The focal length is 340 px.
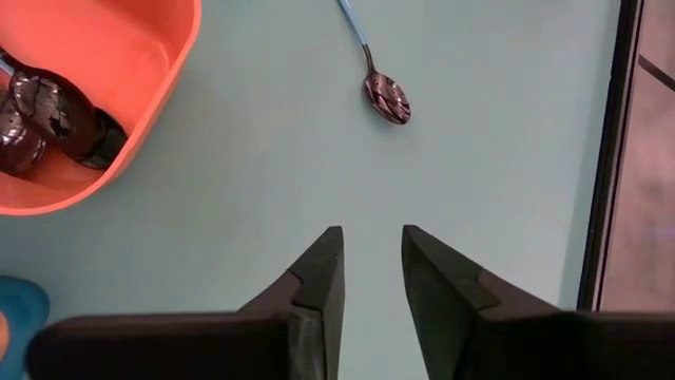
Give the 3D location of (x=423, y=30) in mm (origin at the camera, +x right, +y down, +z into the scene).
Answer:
(84, -152, 324)

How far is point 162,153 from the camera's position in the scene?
0.765 ft

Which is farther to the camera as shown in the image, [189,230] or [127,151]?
[189,230]

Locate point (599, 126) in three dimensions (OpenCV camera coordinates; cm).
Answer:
(32.0, -7.8, 41.1)

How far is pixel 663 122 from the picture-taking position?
1.959 m

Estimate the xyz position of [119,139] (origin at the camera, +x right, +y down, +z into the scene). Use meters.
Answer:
(-0.130, -0.030, 0.206)

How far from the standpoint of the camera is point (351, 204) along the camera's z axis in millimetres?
283

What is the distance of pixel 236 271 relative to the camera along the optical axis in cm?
24.0

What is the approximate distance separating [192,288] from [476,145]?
28.1 cm

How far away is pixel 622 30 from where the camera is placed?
1.434 feet

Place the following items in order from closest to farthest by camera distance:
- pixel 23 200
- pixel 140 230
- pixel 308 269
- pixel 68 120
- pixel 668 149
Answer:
pixel 308 269, pixel 23 200, pixel 68 120, pixel 140 230, pixel 668 149

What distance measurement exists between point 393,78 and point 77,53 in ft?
0.769

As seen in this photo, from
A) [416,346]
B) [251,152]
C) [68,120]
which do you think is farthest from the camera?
[416,346]

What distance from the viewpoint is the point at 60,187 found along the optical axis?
0.195 m

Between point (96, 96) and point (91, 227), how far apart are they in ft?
0.270

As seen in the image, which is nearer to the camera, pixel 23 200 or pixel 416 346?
pixel 23 200

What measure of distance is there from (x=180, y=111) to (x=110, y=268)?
11.2cm

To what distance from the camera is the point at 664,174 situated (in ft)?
6.270

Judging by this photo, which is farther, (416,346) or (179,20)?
(416,346)

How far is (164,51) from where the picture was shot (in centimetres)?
23.0

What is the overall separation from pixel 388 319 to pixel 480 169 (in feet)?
0.557

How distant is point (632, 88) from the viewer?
1.390 ft

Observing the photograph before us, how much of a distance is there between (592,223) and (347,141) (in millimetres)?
309
